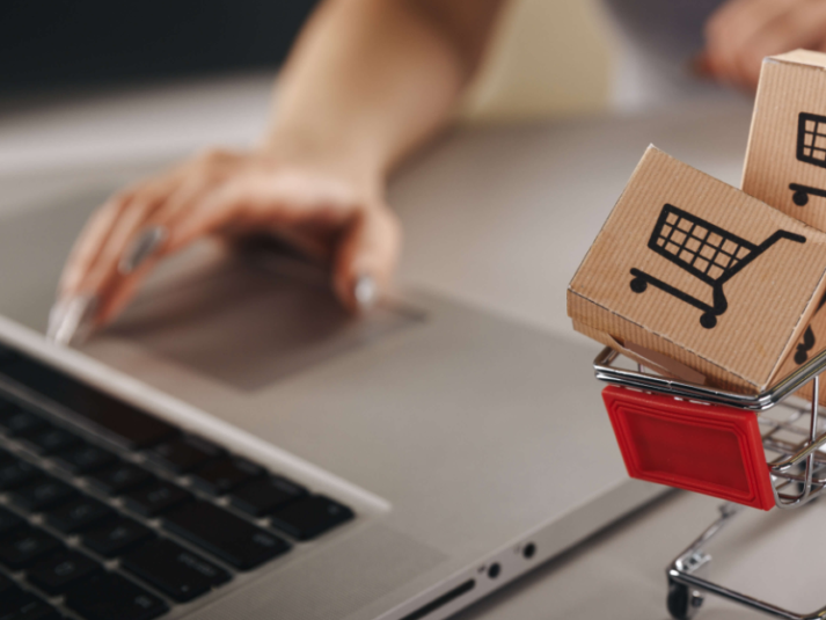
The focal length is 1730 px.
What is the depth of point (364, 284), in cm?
53.5
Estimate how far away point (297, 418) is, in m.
0.464
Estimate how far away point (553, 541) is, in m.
0.406
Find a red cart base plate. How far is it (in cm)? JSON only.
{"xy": [692, 445], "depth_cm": 33.2}
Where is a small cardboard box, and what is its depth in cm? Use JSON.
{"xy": [700, 277], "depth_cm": 33.0}
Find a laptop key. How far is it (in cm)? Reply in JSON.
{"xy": [224, 535], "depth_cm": 40.0}
